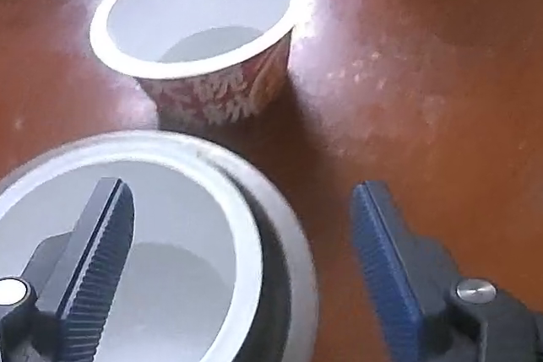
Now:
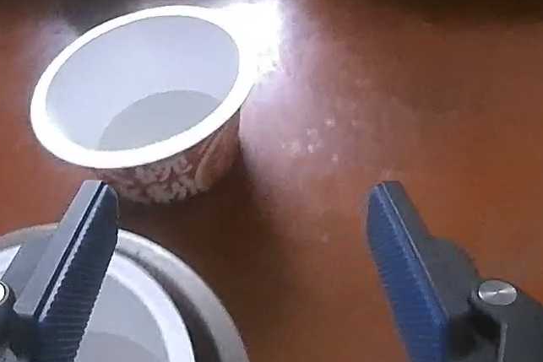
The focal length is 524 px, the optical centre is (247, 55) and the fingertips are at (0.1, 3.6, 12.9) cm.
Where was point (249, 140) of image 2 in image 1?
[298, 71]
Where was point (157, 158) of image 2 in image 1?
[216, 68]
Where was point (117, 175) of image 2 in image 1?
[175, 91]
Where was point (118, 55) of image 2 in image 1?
out of view
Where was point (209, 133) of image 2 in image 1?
[266, 48]
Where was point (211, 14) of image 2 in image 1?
out of view
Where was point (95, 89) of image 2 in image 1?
[152, 19]
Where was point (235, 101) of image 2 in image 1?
[289, 23]
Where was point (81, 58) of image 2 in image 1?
out of view
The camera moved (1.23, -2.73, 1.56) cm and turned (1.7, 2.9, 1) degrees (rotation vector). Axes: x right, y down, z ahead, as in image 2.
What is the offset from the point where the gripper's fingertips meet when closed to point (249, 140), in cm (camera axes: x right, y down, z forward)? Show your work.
Match in image 1: (298, 71)
Lens distortion: small
With the camera's turn undone = (298, 71) rotated by (-1.7, -2.9, -1) degrees = (272, 86)
Disparity in y = 86 - 140 = -54 px
Pixels from centre = 86 - 55 = 31 px
Depth = (focal length * move down - pixels from centre * move ahead) / disparity = (524 * (-2.73) - 31 * 1.56) / (-54) = (-1430.52 - 48.36) / (-54) = -1478.88 / (-54) = 27.4 cm
Right of the camera = (x - centre x) * depth / focal length = (249 - 247) * 27.4 / 524 = 0.1 cm
Down from the camera = (y - centre y) * depth / focal length = (140 - 55) * 27.4 / 524 = 4.4 cm
Offset = (right, down, depth) - fingertips = (0.1, 4.4, 27.4) - (0.1, 3.6, 12.9) = (0.0, 0.8, 14.5) cm
Between the fingers? no
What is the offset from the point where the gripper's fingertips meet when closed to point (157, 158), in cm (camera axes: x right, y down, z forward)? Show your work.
Match in image 1: (216, 68)
Lens distortion: small
With the camera's turn undone = (216, 68) rotated by (-1.7, -2.9, -1) degrees = (190, 84)
Disparity in y = 84 - 158 = -74 px
Pixels from centre = 84 - 55 = 29 px
Depth = (focal length * move down - pixels from centre * move ahead) / disparity = (524 * (-2.73) - 29 * 1.56) / (-74) = (-1430.52 - 45.24) / (-74) = -1475.76 / (-74) = 19.9 cm
Right of the camera = (x - centre x) * depth / focal length = (157 - 247) * 19.9 / 524 = -3.4 cm
Down from the camera = (y - centre y) * depth / focal length = (158 - 55) * 19.9 / 524 = 3.9 cm
Offset = (right, down, depth) - fingertips = (-3.4, 3.9, 19.9) - (0.1, 3.6, 12.9) = (-3.5, 0.3, 7.0) cm
Between the fingers? no
